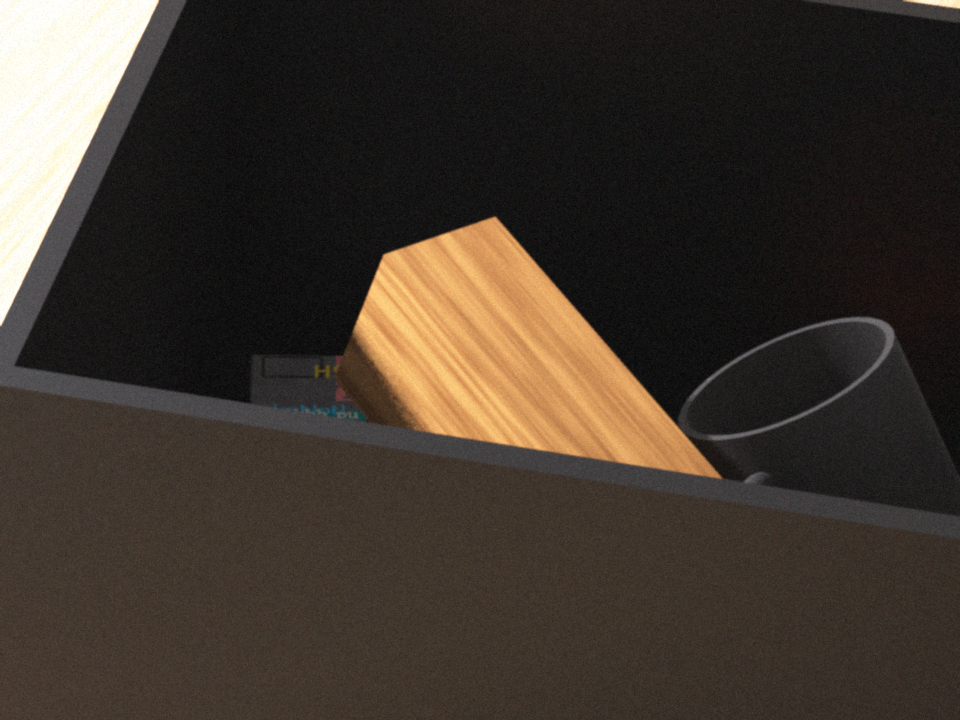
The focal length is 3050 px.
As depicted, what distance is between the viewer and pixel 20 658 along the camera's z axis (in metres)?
1.049

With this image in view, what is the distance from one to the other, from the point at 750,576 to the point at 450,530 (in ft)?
0.316

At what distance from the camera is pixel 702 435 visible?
1.064 meters

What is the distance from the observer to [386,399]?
1.083m

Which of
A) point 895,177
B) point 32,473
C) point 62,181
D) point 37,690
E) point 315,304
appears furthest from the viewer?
point 62,181

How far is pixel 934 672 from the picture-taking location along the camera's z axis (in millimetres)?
975

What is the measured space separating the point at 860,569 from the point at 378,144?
0.367m

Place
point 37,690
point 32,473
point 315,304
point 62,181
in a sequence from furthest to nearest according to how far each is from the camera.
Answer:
point 62,181
point 315,304
point 37,690
point 32,473

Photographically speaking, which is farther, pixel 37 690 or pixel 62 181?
pixel 62 181

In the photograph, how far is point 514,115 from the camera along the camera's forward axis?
48.22 inches

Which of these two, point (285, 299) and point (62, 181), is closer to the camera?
point (285, 299)

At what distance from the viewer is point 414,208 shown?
126.3 centimetres

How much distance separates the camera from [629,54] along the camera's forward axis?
119.7cm

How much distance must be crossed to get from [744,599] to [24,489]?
0.777 feet

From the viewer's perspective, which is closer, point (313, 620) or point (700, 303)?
point (313, 620)

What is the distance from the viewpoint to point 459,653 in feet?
3.309

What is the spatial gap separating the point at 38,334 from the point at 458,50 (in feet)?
0.896

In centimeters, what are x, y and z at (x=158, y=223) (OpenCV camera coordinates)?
(-12.2, -5.2, 115.7)

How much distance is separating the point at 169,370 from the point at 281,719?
0.716 ft

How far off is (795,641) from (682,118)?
299 mm

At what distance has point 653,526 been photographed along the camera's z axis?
3.142ft

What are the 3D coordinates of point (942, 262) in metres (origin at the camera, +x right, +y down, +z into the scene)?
(0.187, -0.039, 1.232)

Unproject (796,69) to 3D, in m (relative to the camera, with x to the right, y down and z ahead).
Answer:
(0.123, -0.113, 1.187)
